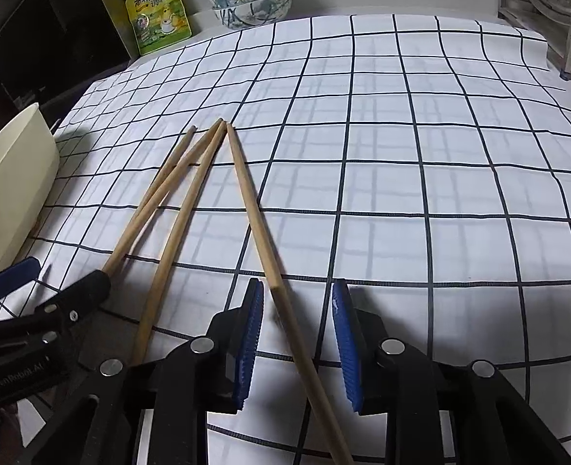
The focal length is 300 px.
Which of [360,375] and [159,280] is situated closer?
[360,375]

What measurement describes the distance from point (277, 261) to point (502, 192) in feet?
0.427

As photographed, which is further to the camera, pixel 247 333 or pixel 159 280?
pixel 159 280

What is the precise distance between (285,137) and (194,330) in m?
0.137

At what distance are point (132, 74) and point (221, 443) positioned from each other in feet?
1.545

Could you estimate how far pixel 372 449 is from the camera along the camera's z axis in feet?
0.293

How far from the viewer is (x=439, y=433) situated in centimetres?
4.7

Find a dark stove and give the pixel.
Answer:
(18, 15)

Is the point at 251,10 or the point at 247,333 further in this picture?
the point at 251,10

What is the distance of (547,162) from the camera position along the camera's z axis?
0.440 ft

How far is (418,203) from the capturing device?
5.75 inches

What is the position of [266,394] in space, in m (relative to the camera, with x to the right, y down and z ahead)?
(-0.008, 0.068, 0.112)

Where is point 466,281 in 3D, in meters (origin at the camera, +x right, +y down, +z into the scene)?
(0.082, 0.023, 0.117)

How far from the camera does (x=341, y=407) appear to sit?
103 millimetres

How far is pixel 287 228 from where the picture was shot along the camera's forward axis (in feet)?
0.516

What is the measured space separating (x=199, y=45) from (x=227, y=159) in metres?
0.256

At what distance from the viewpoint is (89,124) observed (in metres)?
0.327

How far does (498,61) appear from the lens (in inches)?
8.07
